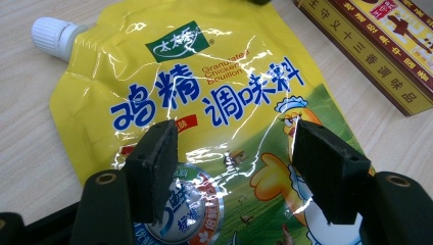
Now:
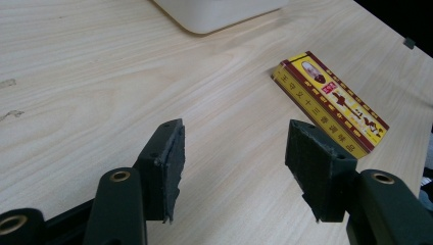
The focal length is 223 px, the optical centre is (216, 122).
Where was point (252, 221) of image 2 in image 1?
hidden
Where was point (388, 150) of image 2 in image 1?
out of view
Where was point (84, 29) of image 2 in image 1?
out of view
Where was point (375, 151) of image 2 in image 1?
out of view
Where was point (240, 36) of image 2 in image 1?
out of view
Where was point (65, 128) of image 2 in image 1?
[21, 102]
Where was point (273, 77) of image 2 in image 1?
[297, 3]
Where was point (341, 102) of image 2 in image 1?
[401, 30]
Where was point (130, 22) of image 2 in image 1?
out of view
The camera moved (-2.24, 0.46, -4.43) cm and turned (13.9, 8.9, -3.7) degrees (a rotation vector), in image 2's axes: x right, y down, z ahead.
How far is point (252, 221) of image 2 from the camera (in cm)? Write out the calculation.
In image 1: hidden, so can't triangulate
Depth by eye ~ 15.4 cm
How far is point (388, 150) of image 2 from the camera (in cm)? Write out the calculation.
In image 1: out of view, so can't triangulate
Depth by eye ~ 24.7 cm
